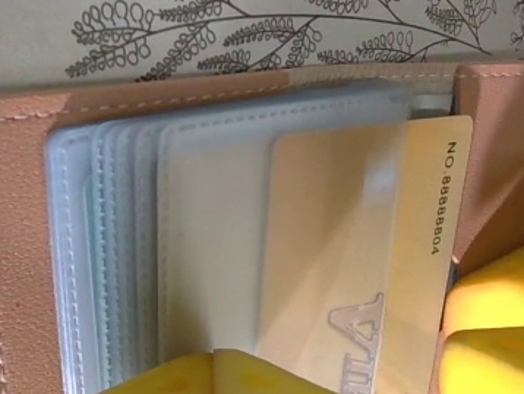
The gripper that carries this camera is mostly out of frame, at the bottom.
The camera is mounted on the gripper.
What left/right and up/down correction puts the orange-tan card dead ahead of the jaws? No need to be exact.
Answer:
It needs 0.03 metres to the right and 0.02 metres up.
fingertips to the orange-tan card, forward component along the approach axis only? No need to be exact.
Answer:
0.02 metres in the pointing direction.
